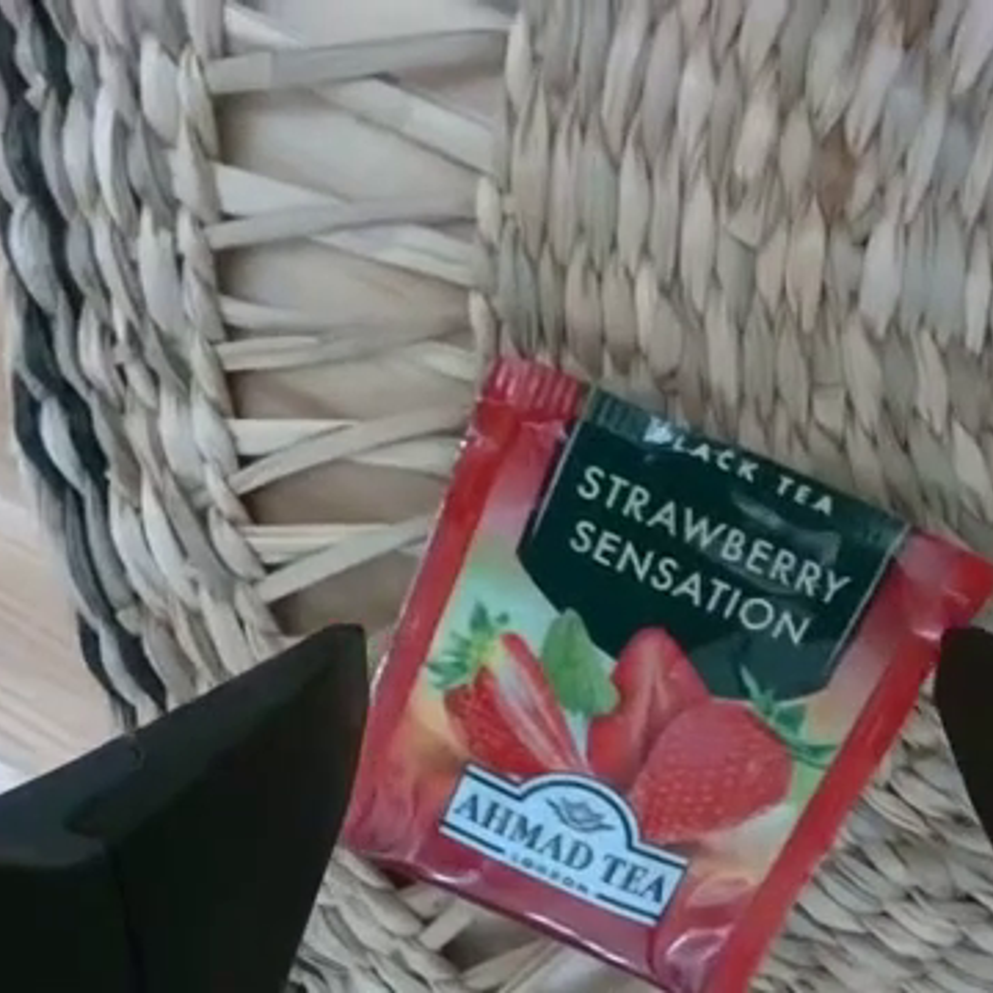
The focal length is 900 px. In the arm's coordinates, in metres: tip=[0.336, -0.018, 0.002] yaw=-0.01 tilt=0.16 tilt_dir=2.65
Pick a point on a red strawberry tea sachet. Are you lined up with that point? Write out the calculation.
Red strawberry tea sachet: pixel (668, 677)
Going straight down, the gripper lands at: (656, 653)
Offset right in the picture ≈ 0.001 m
Offset up in the picture ≈ -0.002 m
Picture right, in the arm's axes = (cos(yaw), sin(yaw)) = (cos(-0.01), sin(-0.01)) = (1.000, -0.010)
Picture up, in the arm's axes = (-sin(yaw), cos(yaw)) = (0.010, 1.000)
Move = offset right × picture right + offset up × picture up = 0.001 × (1.000, -0.010) + (-0.002) × (0.010, 1.000) = (0.001, -0.002) m
Target = tip + move = (0.336, -0.018) + (0.001, -0.002) = (0.337, -0.020) m
Length of the move = √(0.001² + (-0.002)²) = 0.002 m
Lined up (within 0.02 m)? 0.002 < 0.02, so yes
